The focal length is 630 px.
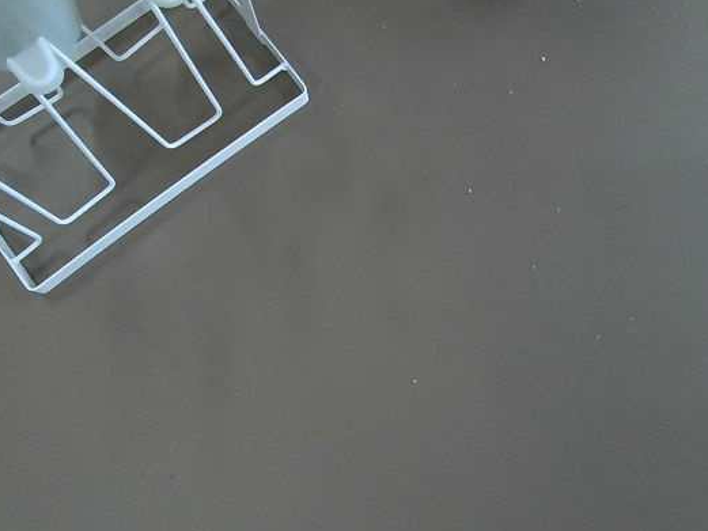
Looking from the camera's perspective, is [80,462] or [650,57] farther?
[650,57]

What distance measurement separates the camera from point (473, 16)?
0.451 metres

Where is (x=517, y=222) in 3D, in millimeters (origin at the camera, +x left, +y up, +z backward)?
(-109, 29, -423)

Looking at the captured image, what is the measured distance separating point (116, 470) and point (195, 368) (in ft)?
0.259

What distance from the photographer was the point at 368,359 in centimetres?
40.9

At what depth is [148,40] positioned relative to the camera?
45.1cm

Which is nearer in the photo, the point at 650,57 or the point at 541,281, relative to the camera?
the point at 541,281

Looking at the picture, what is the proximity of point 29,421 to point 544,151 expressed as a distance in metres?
0.383

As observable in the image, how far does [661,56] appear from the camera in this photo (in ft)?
1.452

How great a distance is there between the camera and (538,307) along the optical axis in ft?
1.355

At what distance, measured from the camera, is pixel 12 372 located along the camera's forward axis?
41.2 cm

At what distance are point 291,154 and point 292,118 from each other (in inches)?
1.01

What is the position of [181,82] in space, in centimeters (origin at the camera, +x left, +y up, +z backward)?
(12.1, 12.9, -44.5)

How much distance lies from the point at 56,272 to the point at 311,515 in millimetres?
227

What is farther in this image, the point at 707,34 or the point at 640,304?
the point at 707,34

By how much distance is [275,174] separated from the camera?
1.419 ft

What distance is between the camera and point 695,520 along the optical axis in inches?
15.27

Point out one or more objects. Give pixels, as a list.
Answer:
- white wire rack [124,135]
